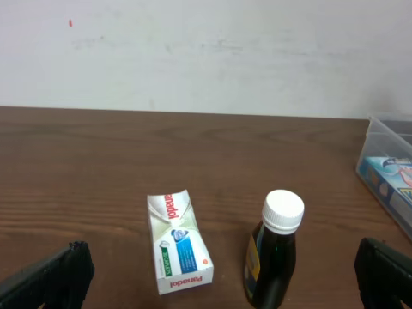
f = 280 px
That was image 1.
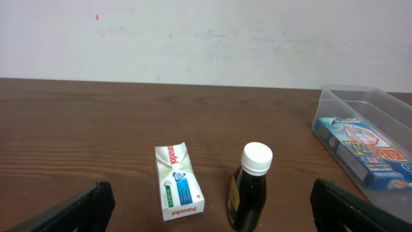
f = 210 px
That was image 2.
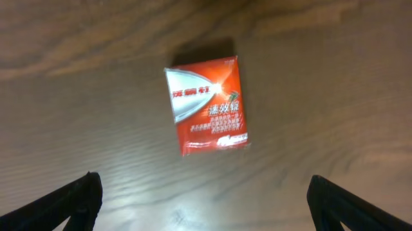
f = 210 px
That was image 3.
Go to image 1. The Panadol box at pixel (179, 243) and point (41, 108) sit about 498 mm from each other.
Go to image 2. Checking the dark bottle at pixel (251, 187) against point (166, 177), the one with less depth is the dark bottle at pixel (251, 187).
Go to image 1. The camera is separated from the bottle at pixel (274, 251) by 213 mm.
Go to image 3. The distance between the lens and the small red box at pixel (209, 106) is 196 mm.
